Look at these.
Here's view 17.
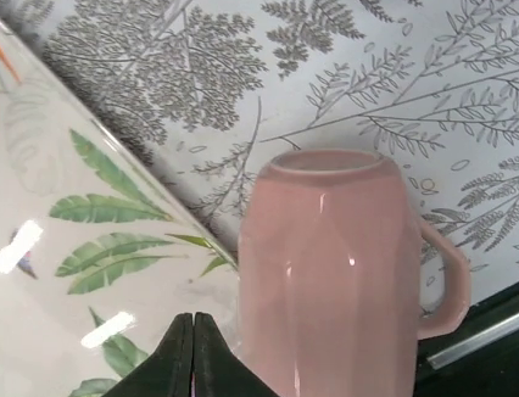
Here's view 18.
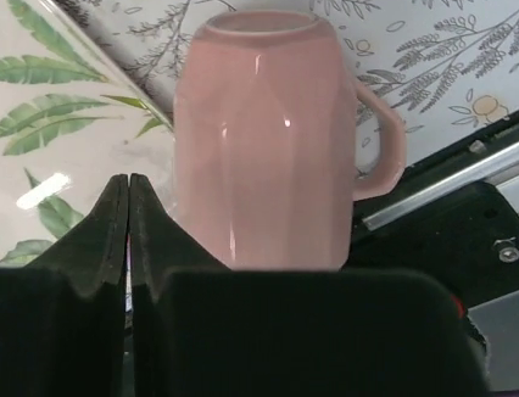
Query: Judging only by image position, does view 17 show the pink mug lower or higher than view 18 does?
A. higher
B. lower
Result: B. lower
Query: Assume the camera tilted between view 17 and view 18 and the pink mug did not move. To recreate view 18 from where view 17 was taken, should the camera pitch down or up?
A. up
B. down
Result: B. down
